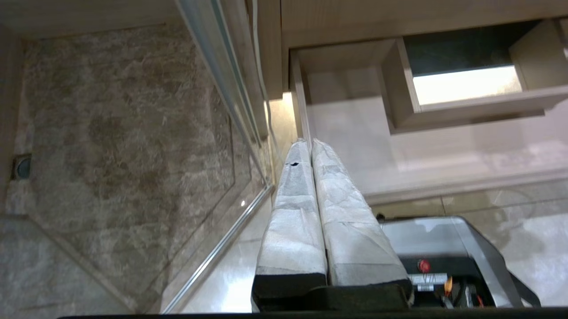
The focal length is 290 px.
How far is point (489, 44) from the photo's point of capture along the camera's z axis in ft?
2.885

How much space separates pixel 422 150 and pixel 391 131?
97mm

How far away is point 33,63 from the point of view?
114.5 cm

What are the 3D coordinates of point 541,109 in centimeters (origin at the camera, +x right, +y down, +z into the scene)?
(73.7, -16.9, 80.0)

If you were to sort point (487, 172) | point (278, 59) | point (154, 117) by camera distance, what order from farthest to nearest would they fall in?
point (154, 117) → point (487, 172) → point (278, 59)

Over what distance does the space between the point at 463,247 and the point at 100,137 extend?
1.211 meters

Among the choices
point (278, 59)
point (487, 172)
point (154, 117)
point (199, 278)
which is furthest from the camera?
point (154, 117)

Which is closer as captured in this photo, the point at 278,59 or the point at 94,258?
the point at 278,59

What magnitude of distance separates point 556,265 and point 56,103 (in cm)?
186.1

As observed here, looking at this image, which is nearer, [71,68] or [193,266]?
[193,266]

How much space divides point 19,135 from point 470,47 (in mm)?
1585

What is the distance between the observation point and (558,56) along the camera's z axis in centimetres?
71.0

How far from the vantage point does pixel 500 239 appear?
0.968m

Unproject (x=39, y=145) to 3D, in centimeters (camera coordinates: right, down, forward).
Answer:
(-87.7, -8.3, 105.0)

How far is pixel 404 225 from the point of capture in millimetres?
740

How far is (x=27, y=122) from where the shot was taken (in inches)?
42.49

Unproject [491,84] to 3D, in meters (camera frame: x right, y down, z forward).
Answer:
(0.624, -0.250, 0.839)

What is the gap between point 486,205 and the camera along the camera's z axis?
0.995 m

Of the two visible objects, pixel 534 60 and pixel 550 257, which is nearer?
pixel 534 60

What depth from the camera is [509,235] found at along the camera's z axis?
970 mm

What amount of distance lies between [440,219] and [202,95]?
0.895 metres

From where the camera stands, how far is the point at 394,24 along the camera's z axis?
61.5cm

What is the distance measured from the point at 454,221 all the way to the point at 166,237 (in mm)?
855
